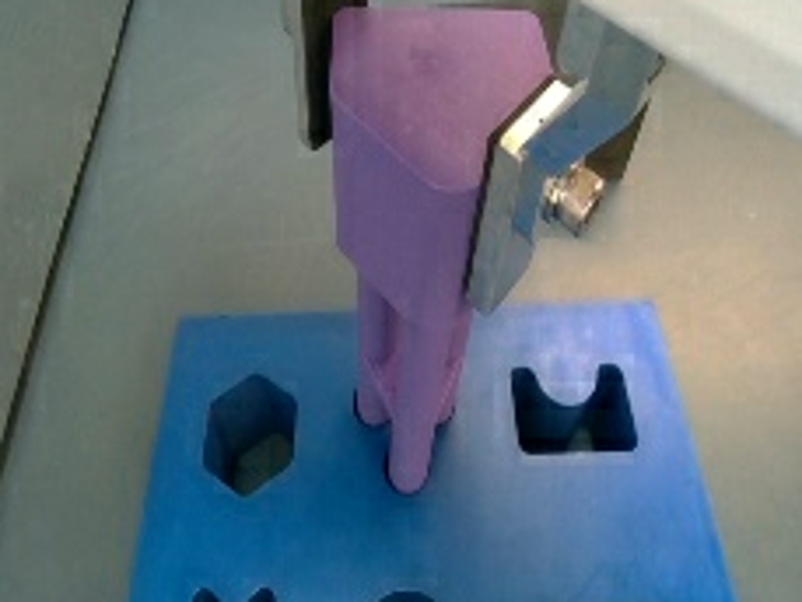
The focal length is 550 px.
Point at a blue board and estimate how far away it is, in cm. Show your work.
Location: (604, 565)
Endpoints: (145, 525), (712, 525)
Size in the image = 712 - 145 = 567 px
Real size ≈ 22.6 cm
Distance = focal length * real size / size in the image = 550 * 22.6 / 567 = 21.9 cm
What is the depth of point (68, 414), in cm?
29.7
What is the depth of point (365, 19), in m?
0.14
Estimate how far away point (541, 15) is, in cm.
38.0
